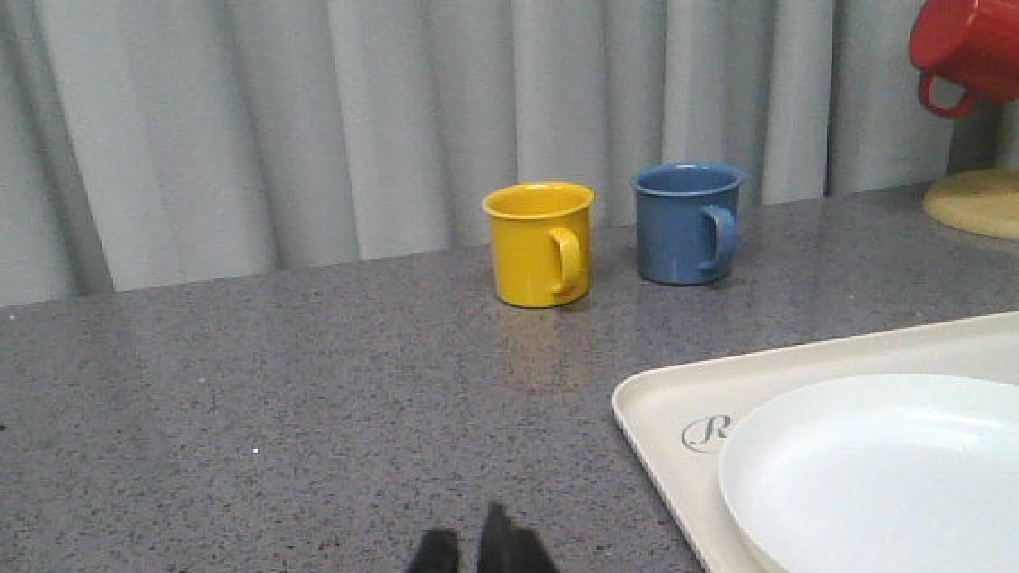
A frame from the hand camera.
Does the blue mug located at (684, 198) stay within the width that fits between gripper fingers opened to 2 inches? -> No.
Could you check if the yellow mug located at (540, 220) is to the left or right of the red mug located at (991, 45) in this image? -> Left.
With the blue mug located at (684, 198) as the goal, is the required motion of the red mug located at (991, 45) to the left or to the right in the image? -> Left.
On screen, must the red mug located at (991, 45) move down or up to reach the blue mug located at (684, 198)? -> Down.
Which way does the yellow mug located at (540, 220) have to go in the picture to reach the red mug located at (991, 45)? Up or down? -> Up.
